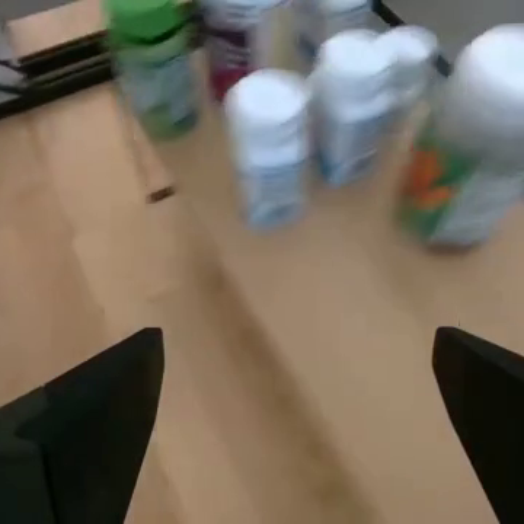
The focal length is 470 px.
Is the small white bottle at (352, 74)'s center x pixel coordinate less than the cap at (523, 67)'s? Answer: Yes
If the cap at (523, 67)'s image x-coordinate (increasing rightward) were mistakenly reported using the green-capped bottle at (149, 29)'s, would the value be too large or too small? Answer: Too small
If the photo were rotated 90 degrees clockwise, would the green-capped bottle at (149, 29) appear below or above the small white bottle at (352, 74)? Answer: Above
